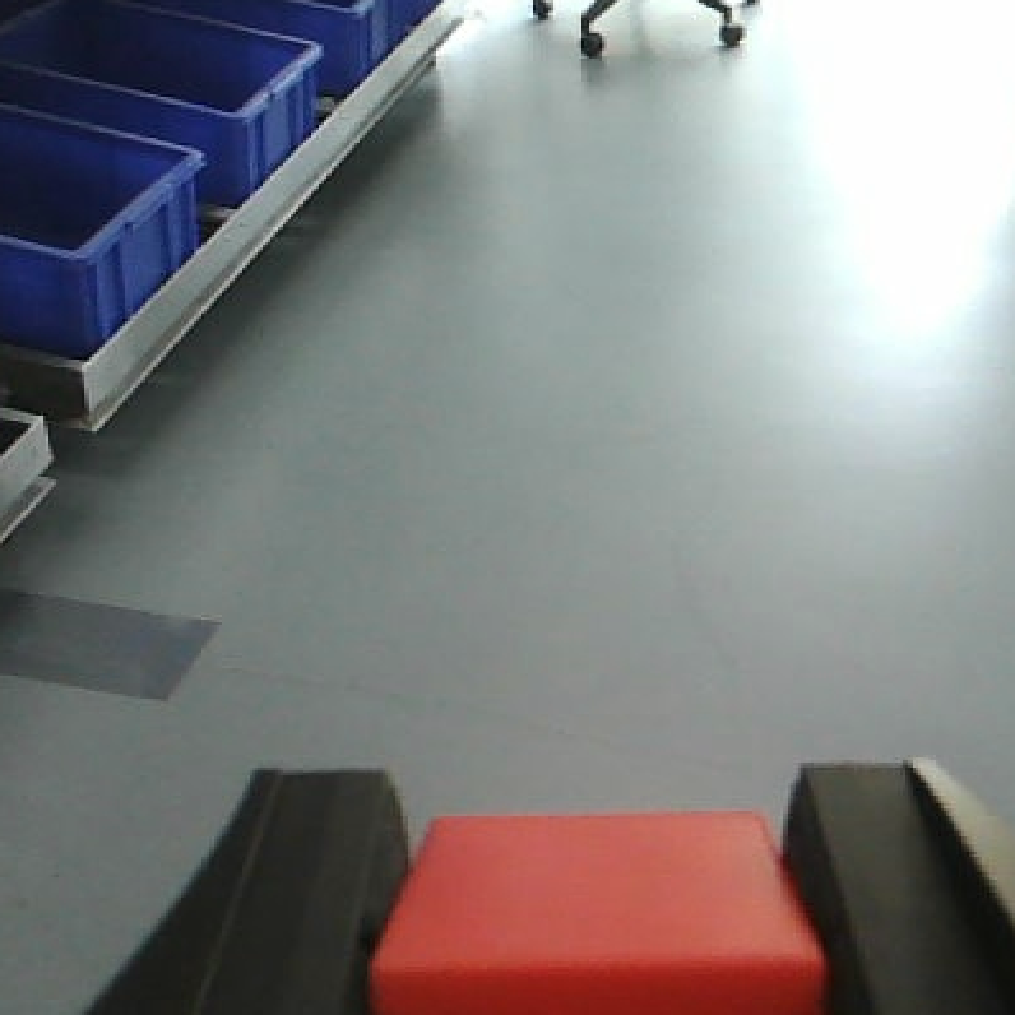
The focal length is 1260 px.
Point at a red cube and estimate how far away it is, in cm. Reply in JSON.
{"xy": [603, 983], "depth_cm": 9.2}
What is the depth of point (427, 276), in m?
2.275
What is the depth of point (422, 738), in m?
1.401
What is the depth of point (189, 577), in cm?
163.6
